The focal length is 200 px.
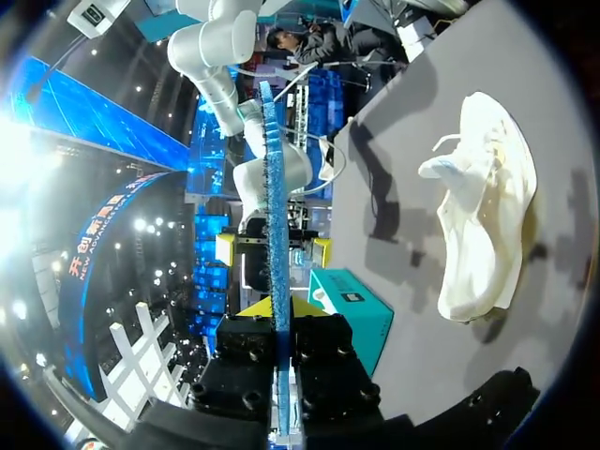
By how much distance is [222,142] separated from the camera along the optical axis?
2.392m

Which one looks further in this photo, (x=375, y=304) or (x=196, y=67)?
(x=375, y=304)

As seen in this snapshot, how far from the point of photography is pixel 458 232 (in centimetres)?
17.0

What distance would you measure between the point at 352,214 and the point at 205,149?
7.836ft

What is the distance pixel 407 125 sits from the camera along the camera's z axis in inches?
14.54

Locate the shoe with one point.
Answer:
(483, 217)

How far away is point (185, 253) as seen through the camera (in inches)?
233.75

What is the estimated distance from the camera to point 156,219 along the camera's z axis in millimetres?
4658

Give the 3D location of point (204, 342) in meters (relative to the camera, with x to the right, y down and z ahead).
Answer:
(-3.375, 4.472, 5.990)

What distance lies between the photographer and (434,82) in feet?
0.792

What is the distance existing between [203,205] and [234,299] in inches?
132.41

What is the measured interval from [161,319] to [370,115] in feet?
21.780

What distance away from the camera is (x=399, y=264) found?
1.341ft

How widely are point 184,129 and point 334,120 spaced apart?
4842 mm

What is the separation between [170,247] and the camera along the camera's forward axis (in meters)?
5.324

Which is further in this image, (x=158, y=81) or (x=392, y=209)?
(x=158, y=81)

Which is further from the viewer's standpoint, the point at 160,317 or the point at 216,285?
the point at 216,285

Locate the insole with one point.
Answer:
(275, 206)

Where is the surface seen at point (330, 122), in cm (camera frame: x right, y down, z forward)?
(49.2, -138.0, 240.3)
